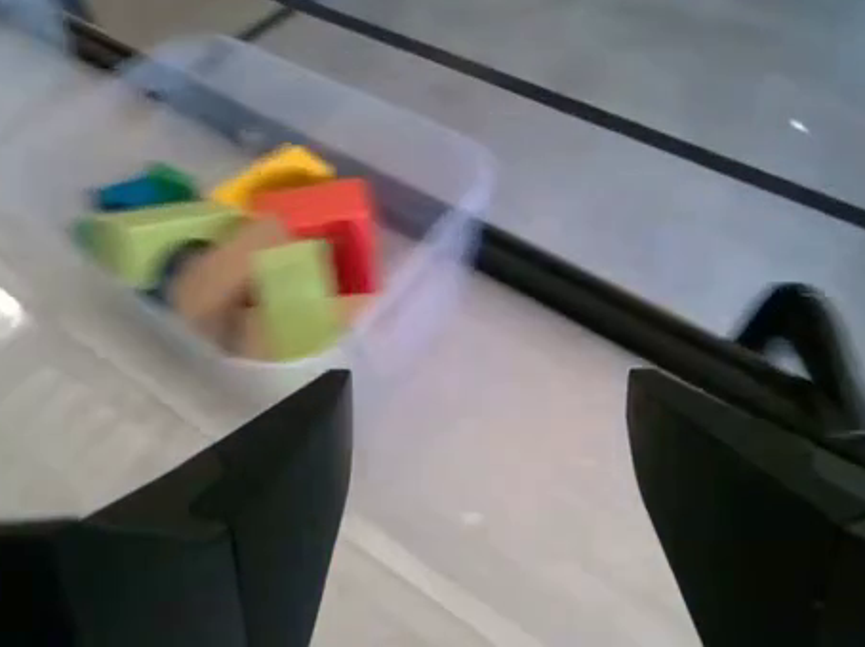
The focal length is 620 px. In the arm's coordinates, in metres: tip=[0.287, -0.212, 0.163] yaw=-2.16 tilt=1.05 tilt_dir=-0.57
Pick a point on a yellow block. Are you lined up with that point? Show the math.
Yellow block: at (290, 168)
Where the gripper would land if lowered vertically: (473, 626)
Offset right in the picture ≈ -0.091 m
Offset up in the picture ≈ 0.219 m
Picture right, in the arm's axes = (cos(yaw), sin(yaw)) = (cos(-2.16), sin(-2.16)) = (-0.556, -0.831)
Picture up, in the arm's axes = (-sin(yaw), cos(yaw)) = (0.831, -0.556)
Move = offset right * picture right + offset up * picture up = -0.091 * (-0.556, -0.831) + 0.219 * (0.831, -0.556) = (0.233, -0.046) m
Target = tip + move = (0.287, -0.212) + (0.233, -0.046) = (0.520, -0.258) m
Length of the move = sqrt(0.233^2 + (-0.046)^2) = 0.237 m
Lined up (within 0.02 m)? 0.237 >= 0.02, so no
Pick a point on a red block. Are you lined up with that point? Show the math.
Red block: at (324, 210)
Where the gripper would land if lowered vertically: (473, 626)
Offset right in the picture ≈ -0.068 m
Offset up in the picture ≈ 0.182 m
Picture right, in the arm's axes = (cos(yaw), sin(yaw)) = (cos(-2.16), sin(-2.16)) = (-0.556, -0.831)
Picture up, in the arm's axes = (-sin(yaw), cos(yaw)) = (0.831, -0.556)
Move = offset right * picture right + offset up * picture up = -0.068 * (-0.556, -0.831) + 0.182 * (0.831, -0.556) = (0.189, -0.045) m
Target = tip + move = (0.287, -0.212) + (0.189, -0.045) = (0.476, -0.257) m
Length of the move = sqrt(0.189^2 + (-0.045)^2) = 0.194 m
Lined up (within 0.02 m)? 0.194 >= 0.02, so no
